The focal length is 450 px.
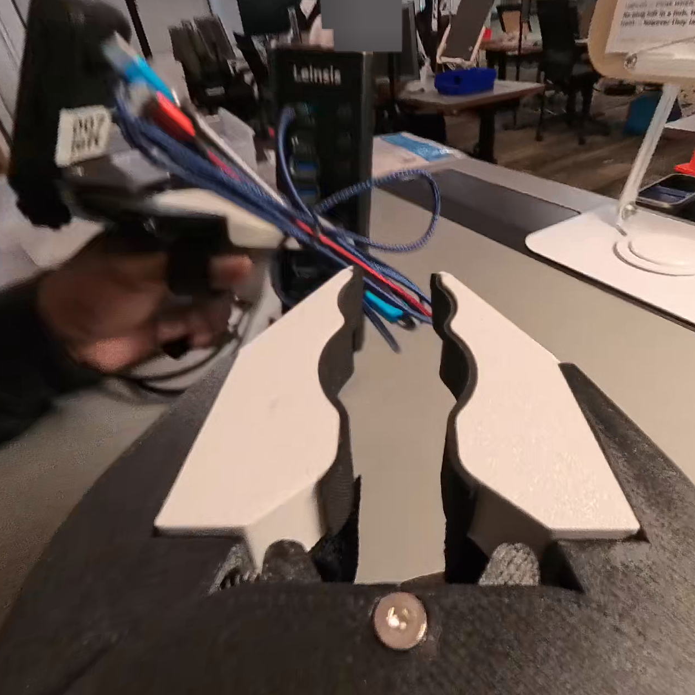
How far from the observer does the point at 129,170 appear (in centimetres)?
26.2

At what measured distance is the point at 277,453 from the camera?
78mm

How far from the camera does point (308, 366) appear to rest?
0.10 metres

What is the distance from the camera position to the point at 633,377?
281mm

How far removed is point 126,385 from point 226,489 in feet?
1.03

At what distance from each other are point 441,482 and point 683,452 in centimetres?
13.9

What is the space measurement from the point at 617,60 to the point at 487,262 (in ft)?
0.79

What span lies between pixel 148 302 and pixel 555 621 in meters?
0.26

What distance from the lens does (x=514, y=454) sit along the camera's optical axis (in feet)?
0.24

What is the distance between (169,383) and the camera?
35.1cm

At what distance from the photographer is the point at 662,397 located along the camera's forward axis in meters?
0.27

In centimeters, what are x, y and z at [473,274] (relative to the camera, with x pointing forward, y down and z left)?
(41.1, -7.2, -12.4)

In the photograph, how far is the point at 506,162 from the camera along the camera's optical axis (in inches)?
132.59

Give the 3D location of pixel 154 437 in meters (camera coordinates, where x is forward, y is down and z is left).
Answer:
(0.083, 0.015, 0.032)

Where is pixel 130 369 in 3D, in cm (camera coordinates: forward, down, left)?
(36.7, 1.4, 16.2)

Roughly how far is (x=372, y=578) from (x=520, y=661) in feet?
0.59

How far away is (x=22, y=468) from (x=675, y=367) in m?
0.42

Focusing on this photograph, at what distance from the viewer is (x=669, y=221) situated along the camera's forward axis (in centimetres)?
43.6
